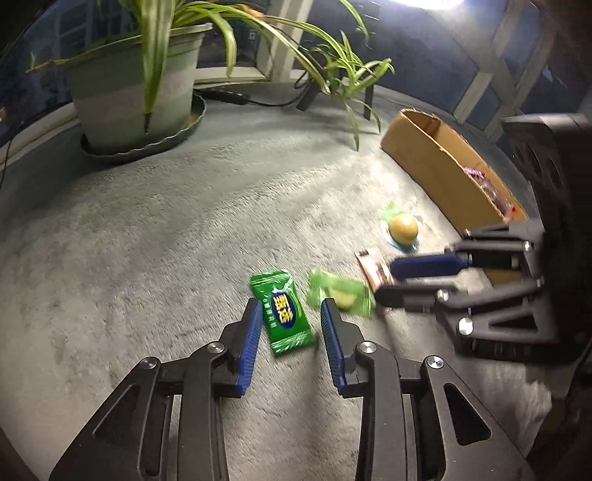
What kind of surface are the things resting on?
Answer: They are resting on a flat grey surface.
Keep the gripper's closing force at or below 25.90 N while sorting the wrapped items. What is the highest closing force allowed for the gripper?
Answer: 25.90 N
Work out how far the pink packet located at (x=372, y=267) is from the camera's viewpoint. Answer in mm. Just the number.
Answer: 162
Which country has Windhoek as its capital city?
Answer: Namibia
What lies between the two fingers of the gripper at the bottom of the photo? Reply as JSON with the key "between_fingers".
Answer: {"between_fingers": "green packet"}
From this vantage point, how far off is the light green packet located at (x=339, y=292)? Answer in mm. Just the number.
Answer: 141
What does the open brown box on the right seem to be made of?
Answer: Cardboard
